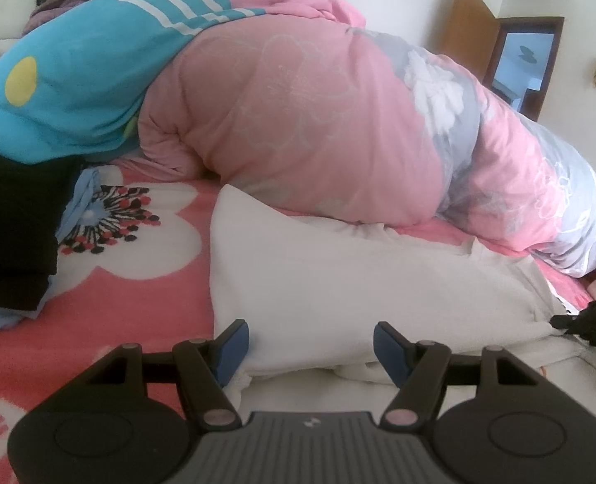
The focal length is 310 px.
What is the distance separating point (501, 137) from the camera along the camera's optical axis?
36.8 centimetres

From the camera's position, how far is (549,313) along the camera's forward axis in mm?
289

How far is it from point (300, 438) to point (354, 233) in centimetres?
29.4

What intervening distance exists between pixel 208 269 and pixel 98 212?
0.13 metres

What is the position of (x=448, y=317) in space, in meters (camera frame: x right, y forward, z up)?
(0.118, 0.217, -0.059)

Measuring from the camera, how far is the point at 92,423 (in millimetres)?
47

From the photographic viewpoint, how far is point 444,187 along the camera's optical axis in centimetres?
40.2

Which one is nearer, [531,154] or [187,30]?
[187,30]

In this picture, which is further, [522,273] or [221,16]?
[522,273]

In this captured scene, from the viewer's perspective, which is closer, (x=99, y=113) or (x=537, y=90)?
(x=99, y=113)

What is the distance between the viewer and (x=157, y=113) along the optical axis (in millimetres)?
277

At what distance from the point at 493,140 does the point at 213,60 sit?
0.39 metres

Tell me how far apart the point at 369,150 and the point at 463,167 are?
20.0 centimetres

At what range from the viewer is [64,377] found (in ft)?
0.34

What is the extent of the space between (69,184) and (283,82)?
220 millimetres

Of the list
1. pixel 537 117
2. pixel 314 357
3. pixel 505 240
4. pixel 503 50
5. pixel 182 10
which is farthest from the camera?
pixel 503 50

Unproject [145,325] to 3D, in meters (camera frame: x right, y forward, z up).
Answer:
(-0.090, 0.160, -0.048)

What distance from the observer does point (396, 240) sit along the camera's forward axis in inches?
13.82

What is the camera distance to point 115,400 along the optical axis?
0.06 m

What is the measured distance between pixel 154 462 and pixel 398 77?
40.8cm

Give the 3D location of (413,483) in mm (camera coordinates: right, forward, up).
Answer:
(19, 37, -40)

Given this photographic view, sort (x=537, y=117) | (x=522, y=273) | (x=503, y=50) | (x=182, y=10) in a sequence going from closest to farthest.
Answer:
(x=182, y=10)
(x=522, y=273)
(x=537, y=117)
(x=503, y=50)

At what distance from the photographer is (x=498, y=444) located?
0.133 ft
